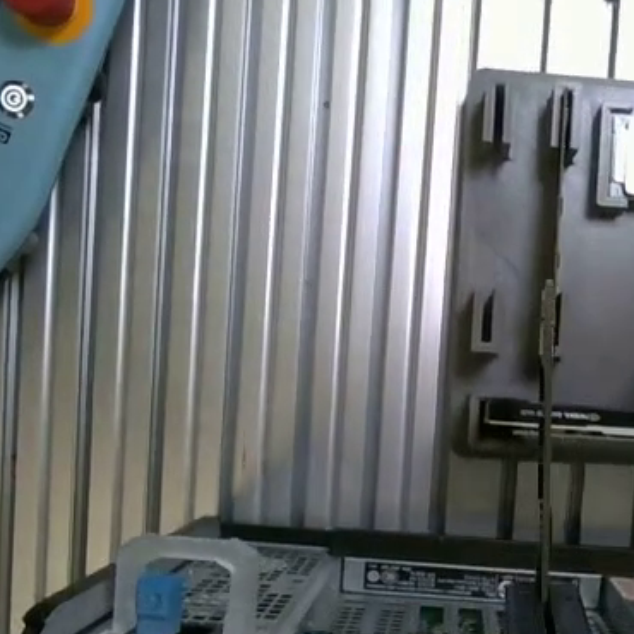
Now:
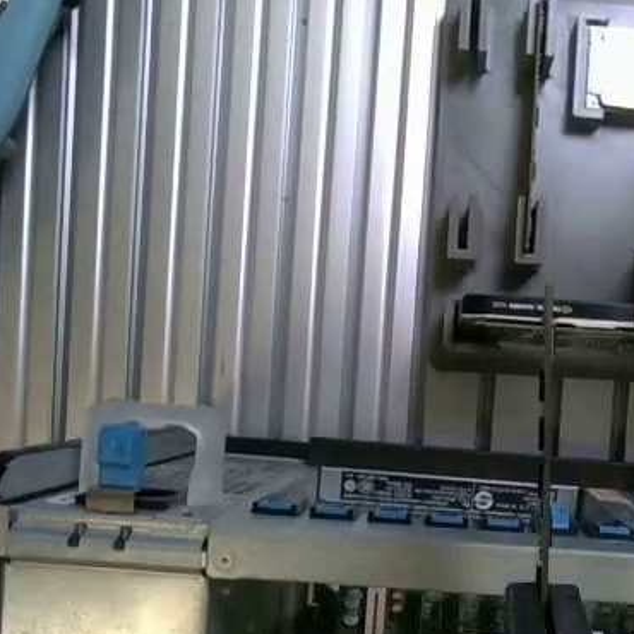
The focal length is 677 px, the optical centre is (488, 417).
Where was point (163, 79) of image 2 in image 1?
[185, 166]
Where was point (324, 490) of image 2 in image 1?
[348, 581]
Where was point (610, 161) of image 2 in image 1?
[633, 248]
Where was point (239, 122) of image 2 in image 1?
[260, 209]
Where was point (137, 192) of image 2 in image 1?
[159, 280]
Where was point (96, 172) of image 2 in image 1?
[118, 260]
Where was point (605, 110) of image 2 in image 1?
[629, 199]
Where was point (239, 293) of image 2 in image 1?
[260, 381]
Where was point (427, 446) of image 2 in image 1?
[450, 535]
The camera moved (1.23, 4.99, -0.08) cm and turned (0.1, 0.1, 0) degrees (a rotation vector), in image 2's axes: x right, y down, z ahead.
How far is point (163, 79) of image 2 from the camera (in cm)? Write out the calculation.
Match in image 1: (185, 166)
Lens distortion: small
With the camera's turn undone = (185, 166) rotated by (-0.1, -0.1, 0) degrees = (184, 167)
Shift in y = 167 - 79 = 88 px
Pixels from centre = 167 - 417 = -250 px
Depth = (focal length * move down - pixels from centre * move ahead) / shift = (677 * 4.99 - (-250) * (-0.08)) / 88 = (3378.23 - 20) / 88 = 3358.23 / 88 = 38.2 cm
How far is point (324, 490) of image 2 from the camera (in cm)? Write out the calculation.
Match in image 1: (348, 581)
Lens distortion: small
With the camera's turn undone = (348, 581) rotated by (-0.1, -0.1, 0) degrees = (347, 582)
Shift in y = 582 - 490 = 92 px
Pixels from centre = 582 - 417 = 165 px
Depth = (focal length * move down - pixels from centre * move ahead) / shift = (677 * 4.99 - 165 * (-0.08)) / 92 = (3378.23 - (-13.2)) / 92 = 3391.43 / 92 = 36.9 cm
